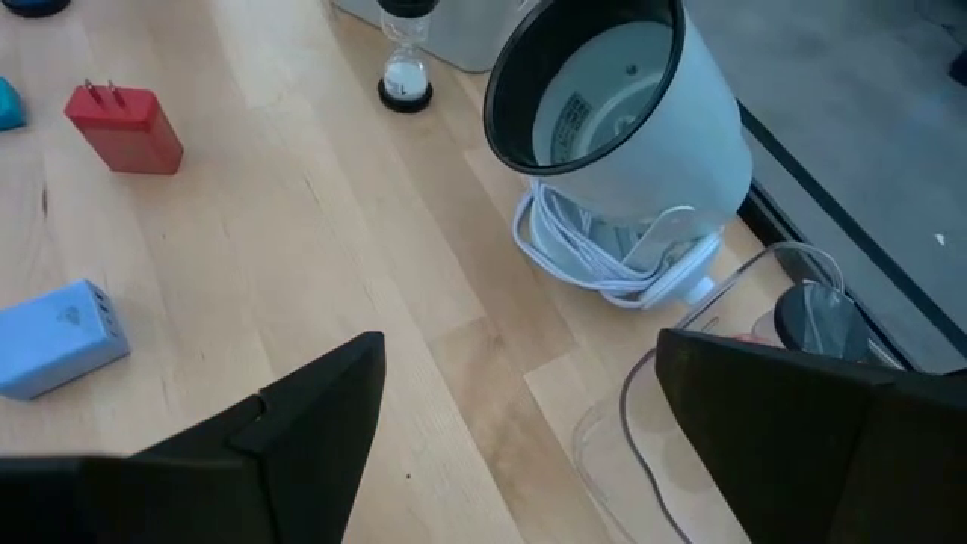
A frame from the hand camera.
In the direction the gripper is pointing, how far off is the dark round cap near (x=821, y=325)? (Unit: centimeters)
Approximately 13.1 cm
Relative to where the hand is now, is the dark round cap near (x=821, y=325) left or right?
Right
